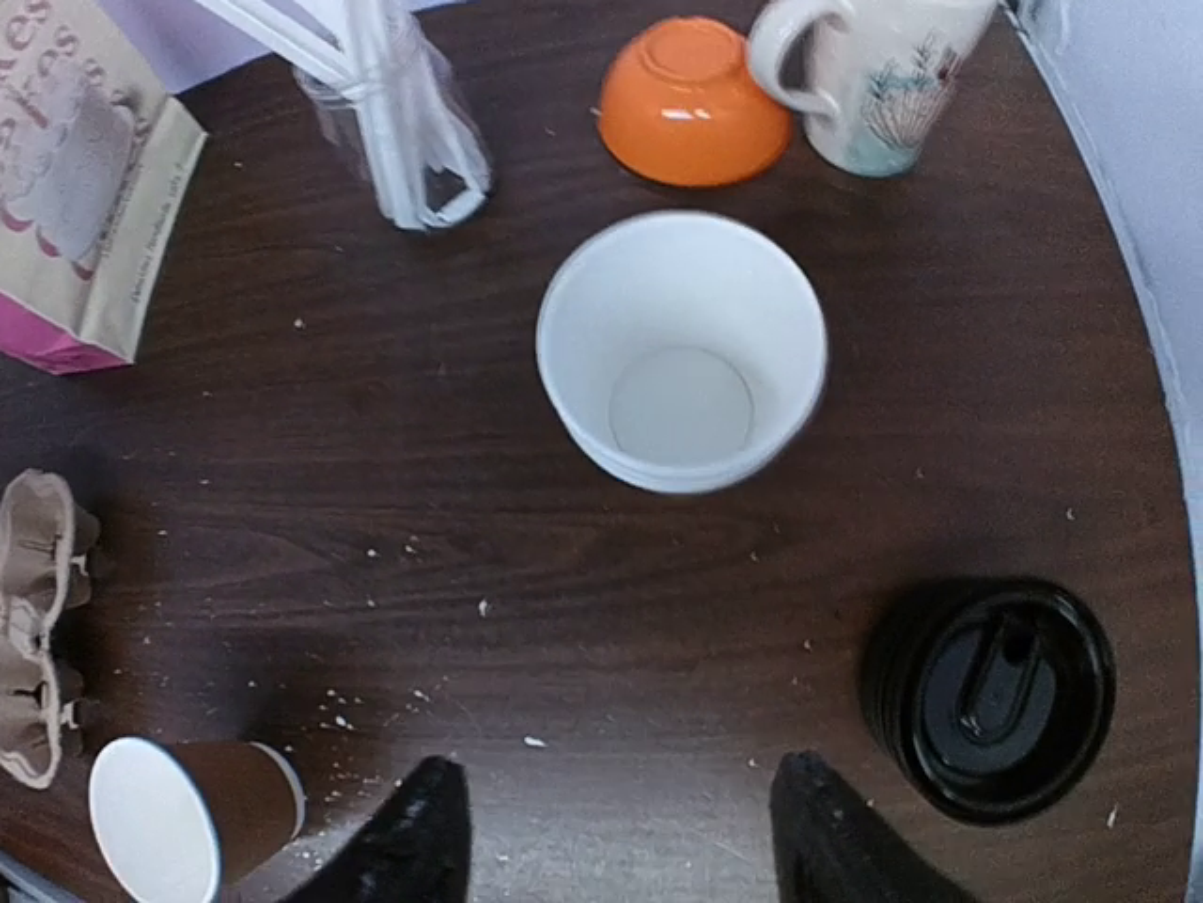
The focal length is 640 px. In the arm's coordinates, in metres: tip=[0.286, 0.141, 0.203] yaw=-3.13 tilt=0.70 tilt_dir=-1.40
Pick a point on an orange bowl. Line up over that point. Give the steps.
Orange bowl: pixel (687, 121)
Going straight down, the gripper lands at: (676, 684)
Error right in the image ≈ 0.022 m
Error up in the image ≈ 0.278 m
Image right, in the arm's axes = (cos(yaw), sin(yaw)) = (cos(-3.13), sin(-3.13)) = (-1.000, -0.012)
Image up, in the arm's axes = (-sin(yaw), cos(yaw)) = (0.012, -1.000)
Move = error right · image right + error up · image up = 0.022 · (-1.000, -0.012) + 0.278 · (0.012, -1.000) = (-0.019, -0.278) m
Goal = tip + move = (0.286, 0.141) + (-0.019, -0.278) = (0.267, -0.137) m
Distance to move = √((-0.019)² + (-0.278)²) = 0.279 m
Already lined up (within 0.02 m)? 0.279 ≥ 0.02, so no
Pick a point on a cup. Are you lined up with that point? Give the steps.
Cup: pixel (190, 817)
Going straight down, the gripper lands at: (676, 684)
Error right in the image ≈ -0.194 m
Error up in the image ≈ -0.064 m
Image right, in the arm's axes = (cos(yaw), sin(yaw)) = (cos(-3.13), sin(-3.13)) = (-1.000, -0.012)
Image up, in the arm's axes = (-sin(yaw), cos(yaw)) = (0.012, -1.000)
Move = error right · image right + error up · image up = -0.194 · (-1.000, -0.012) + (-0.064) · (0.012, -1.000) = (0.193, 0.066) m
Goal = tip + move = (0.286, 0.141) + (0.193, 0.066) = (0.479, 0.207) m
Distance to move = √(0.193² + 0.066²) = 0.204 m
Lined up (within 0.02 m)? 0.204 ≥ 0.02, so no
